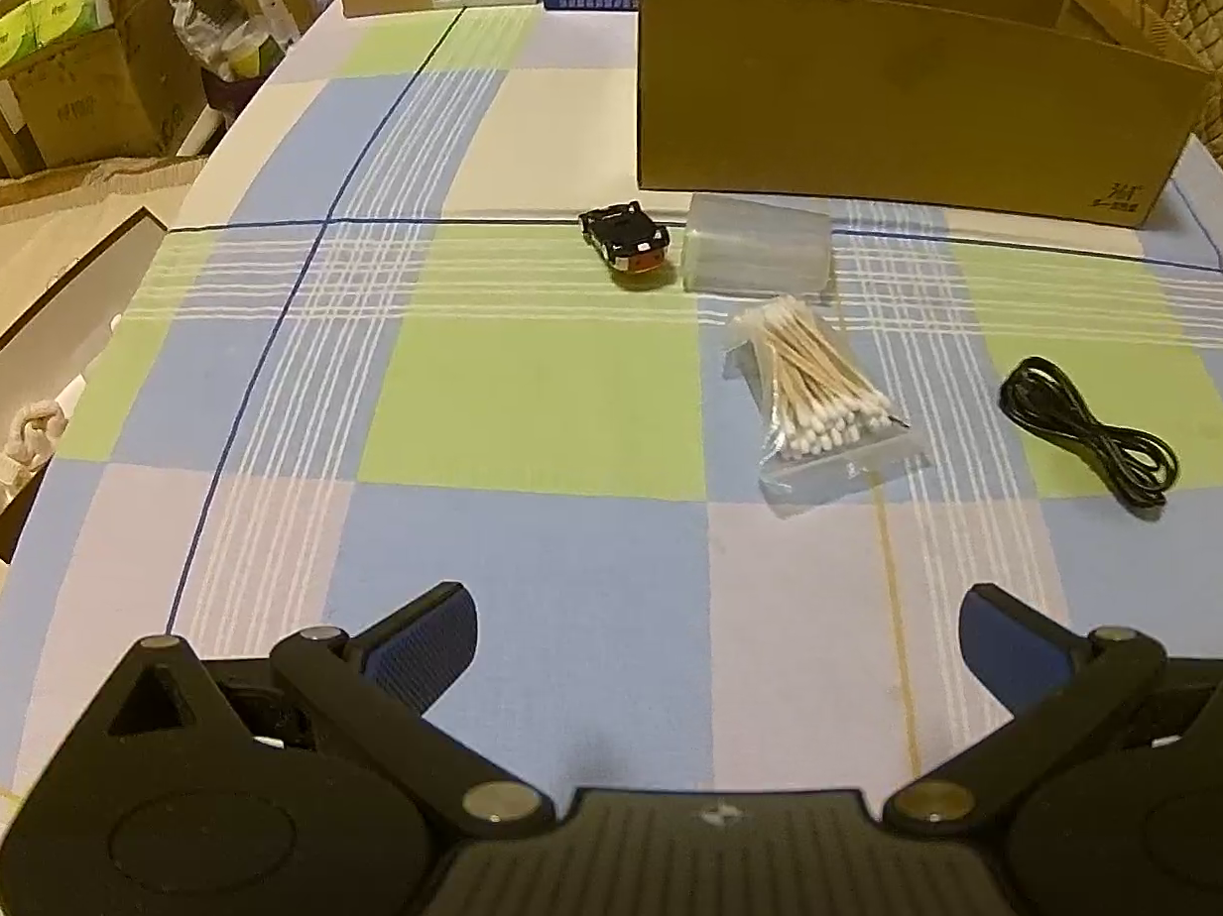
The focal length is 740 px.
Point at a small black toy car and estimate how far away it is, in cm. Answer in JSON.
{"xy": [621, 231], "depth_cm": 36.0}
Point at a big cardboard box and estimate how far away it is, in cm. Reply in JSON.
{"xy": [131, 92], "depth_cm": 78.4}
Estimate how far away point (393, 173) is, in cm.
40.7
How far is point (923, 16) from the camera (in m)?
0.317
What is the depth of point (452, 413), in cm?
30.9
